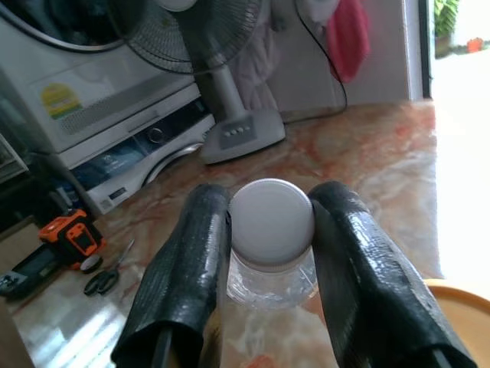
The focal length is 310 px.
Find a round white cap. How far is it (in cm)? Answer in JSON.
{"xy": [271, 211], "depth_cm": 9.5}
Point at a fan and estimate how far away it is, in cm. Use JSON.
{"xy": [182, 36], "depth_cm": 71.8}
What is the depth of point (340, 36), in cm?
80.3
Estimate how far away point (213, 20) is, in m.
0.71
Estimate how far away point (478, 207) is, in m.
0.40
